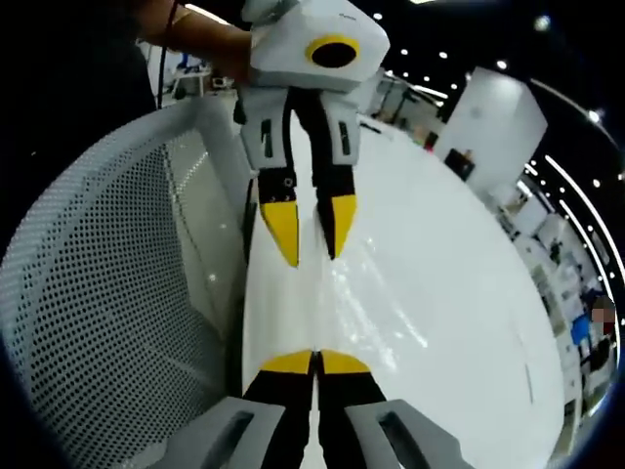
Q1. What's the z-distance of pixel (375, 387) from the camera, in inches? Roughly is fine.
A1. 3 in.

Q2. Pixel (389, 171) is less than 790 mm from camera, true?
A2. Yes.

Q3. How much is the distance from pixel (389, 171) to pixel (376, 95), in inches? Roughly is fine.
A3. 206 in.

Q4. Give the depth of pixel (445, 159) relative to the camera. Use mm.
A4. 2118 mm.

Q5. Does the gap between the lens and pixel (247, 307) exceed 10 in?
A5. No.

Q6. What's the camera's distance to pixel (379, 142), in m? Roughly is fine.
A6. 0.82 m.

